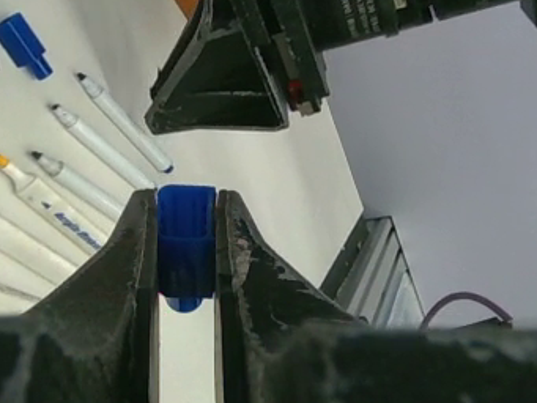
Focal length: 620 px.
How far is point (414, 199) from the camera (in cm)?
74.7
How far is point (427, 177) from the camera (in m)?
0.733
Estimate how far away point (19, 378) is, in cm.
3.4
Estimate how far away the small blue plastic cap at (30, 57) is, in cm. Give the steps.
True size ~ 3.3 cm
Opposite edges: (4, 19), (45, 78)
Size in pixels = sqrt((45 - 4)**2 + (78 - 19)**2) = 72 px
Depth = focal length * true size / size in pixels = 620 * 3.3 / 72 = 28.4 cm
